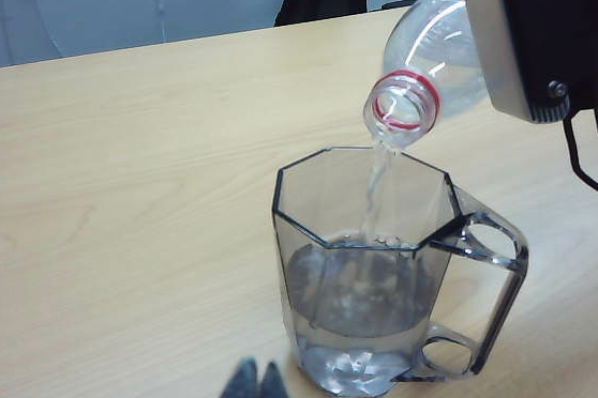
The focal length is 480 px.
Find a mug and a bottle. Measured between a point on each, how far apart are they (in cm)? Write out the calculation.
Mug: at (363, 272), depth ≈ 18.6 cm
Bottle: at (432, 79), depth ≈ 22.2 cm
Difference in the image plane ≈ 8.9 cm
Depth difference = 22.2 - 18.6 = 3.6 cm
Distance = sqrt(difference in the image plane^2 + depth difference^2) = sqrt(8.9^2 + 3.6^2) = 9.6 cm
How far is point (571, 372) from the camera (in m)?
0.25
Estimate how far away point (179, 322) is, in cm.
27.9
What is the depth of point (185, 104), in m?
0.53
